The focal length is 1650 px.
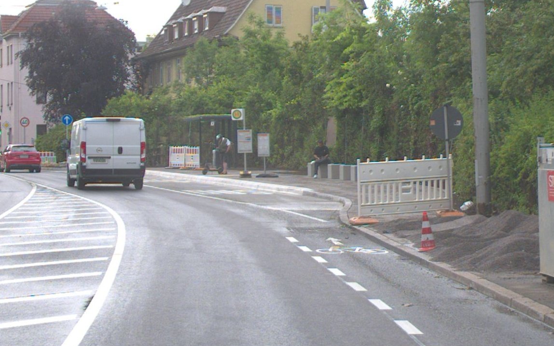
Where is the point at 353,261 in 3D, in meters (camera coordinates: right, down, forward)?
(0.99, 1.13, 21.30)

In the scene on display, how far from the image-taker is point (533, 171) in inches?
1020

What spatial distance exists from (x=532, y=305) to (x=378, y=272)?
4.80 meters

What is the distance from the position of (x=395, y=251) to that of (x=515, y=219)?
1790 mm

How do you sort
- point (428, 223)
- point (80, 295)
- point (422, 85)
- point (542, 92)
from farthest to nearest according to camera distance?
point (422, 85)
point (542, 92)
point (428, 223)
point (80, 295)

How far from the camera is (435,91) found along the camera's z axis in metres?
51.2

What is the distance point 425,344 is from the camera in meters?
12.4

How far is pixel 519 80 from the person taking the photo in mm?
29924

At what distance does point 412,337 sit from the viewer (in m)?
12.8

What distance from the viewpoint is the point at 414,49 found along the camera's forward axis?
50189mm

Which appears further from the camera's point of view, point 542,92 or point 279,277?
point 542,92

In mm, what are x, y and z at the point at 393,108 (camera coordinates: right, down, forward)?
(3978, -2208, 56616)

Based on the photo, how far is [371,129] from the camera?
199 feet

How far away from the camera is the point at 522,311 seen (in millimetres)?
15303

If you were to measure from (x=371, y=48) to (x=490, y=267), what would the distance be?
1521 inches

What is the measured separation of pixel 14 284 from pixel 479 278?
16.3 ft

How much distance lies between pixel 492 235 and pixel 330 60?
45.3 m

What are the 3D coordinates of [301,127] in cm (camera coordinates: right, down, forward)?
(113, -205, 7572)

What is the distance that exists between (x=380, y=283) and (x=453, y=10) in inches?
1074

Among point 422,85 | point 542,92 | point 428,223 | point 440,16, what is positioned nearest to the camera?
point 428,223

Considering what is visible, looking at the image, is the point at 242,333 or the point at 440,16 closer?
the point at 242,333

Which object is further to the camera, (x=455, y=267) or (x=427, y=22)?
(x=427, y=22)

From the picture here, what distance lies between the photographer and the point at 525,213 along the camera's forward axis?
2326 cm
